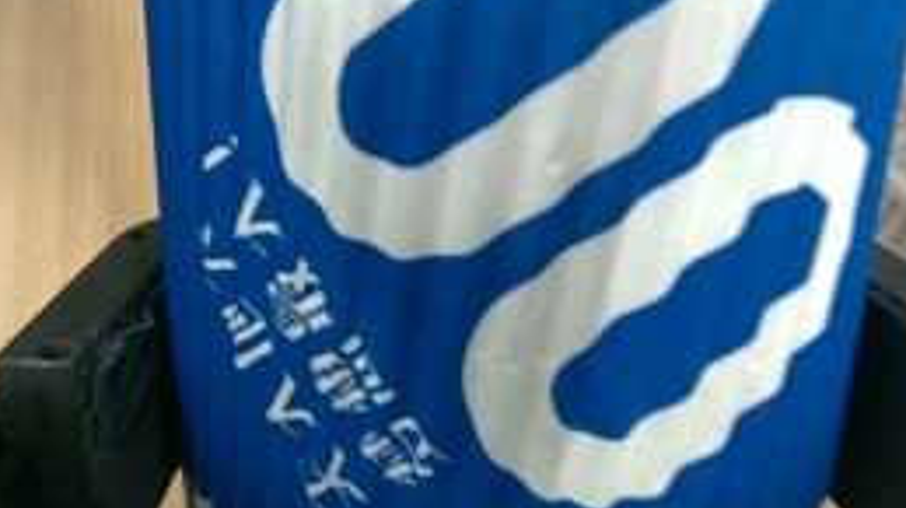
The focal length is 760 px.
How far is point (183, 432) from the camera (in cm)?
7.5
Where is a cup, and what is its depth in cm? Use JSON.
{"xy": [519, 208], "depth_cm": 4.9}
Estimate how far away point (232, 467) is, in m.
0.066
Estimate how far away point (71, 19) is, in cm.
26.9
